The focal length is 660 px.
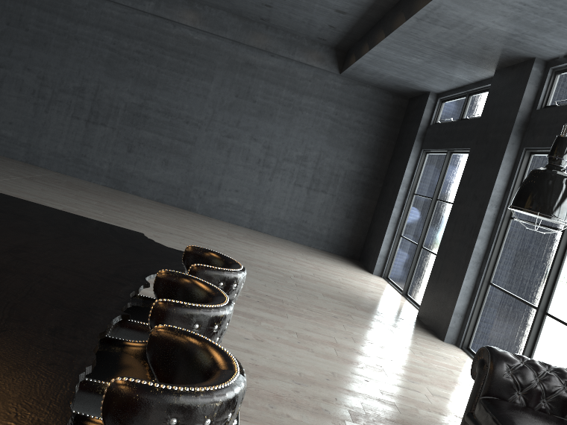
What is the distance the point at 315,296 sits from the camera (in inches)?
355

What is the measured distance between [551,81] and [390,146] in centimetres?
661

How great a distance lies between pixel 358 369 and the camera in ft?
19.9

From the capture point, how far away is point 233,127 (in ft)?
47.5

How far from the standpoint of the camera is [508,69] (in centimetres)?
910

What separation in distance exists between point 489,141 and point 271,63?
21.7 feet

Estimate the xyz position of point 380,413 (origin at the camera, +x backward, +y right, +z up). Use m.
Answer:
(-5.03, 0.74, -1.53)

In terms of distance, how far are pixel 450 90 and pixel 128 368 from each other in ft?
35.9

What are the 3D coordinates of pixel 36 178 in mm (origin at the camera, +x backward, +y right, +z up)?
(-12355, -4569, 631)

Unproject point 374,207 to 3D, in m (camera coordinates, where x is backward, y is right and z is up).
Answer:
(-14.81, 2.05, 0.11)

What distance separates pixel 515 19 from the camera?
277 inches

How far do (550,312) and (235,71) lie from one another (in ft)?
31.0

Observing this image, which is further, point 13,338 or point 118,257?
point 118,257

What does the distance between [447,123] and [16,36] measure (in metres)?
9.09

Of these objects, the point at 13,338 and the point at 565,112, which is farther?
the point at 565,112

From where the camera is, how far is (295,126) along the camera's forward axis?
1454cm

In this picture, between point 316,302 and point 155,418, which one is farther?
point 316,302

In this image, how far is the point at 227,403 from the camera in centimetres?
143

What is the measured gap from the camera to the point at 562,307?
650 cm

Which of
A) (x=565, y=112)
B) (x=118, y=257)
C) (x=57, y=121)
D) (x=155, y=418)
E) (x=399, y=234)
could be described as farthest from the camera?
(x=57, y=121)

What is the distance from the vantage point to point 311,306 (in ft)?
27.0

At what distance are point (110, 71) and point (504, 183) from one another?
9.13 meters

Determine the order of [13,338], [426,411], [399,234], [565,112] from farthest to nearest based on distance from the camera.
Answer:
[399,234] > [565,112] > [426,411] > [13,338]
